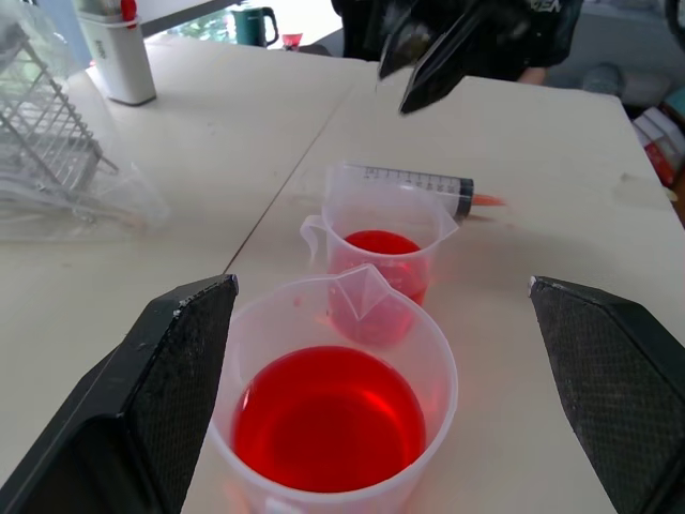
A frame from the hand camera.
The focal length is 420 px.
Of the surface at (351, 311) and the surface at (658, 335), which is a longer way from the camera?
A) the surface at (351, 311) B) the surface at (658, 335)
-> A
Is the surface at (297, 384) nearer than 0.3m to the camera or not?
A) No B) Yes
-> B
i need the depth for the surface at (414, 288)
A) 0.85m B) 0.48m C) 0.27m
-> C
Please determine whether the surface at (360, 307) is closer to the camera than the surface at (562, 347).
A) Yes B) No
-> B
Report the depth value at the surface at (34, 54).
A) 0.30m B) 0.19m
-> A
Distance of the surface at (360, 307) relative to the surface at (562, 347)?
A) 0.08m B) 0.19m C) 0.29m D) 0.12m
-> D
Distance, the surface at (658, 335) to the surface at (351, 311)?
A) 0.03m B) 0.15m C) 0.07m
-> B
